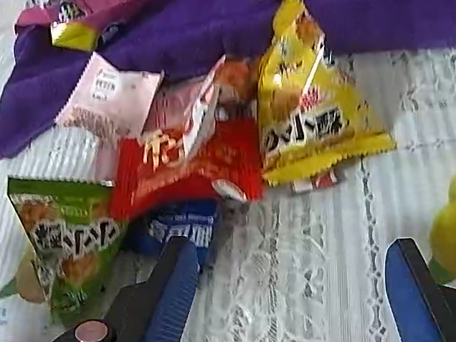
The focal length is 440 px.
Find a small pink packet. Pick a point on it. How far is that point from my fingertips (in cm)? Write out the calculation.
Where the fingertips would meet: at (294, 256), depth: about 12.9 cm
Small pink packet: at (108, 101), depth: about 24.7 cm
Ahead = object depth - fingertip depth = 24.7 - 12.9 = 11.8 cm
Right of the fingertips: about -11.0 cm
Down from the fingertips: about -5.7 cm
Distance = sqrt(ahead^2 + right^2 + down^2) = sqrt(11.8^2 + (-11.0)^2 + (-5.7)^2) = 17.1 cm
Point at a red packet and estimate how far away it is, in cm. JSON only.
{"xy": [156, 172], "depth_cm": 20.3}
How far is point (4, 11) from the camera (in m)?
0.48
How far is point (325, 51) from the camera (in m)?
0.19
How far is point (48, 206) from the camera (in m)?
0.18
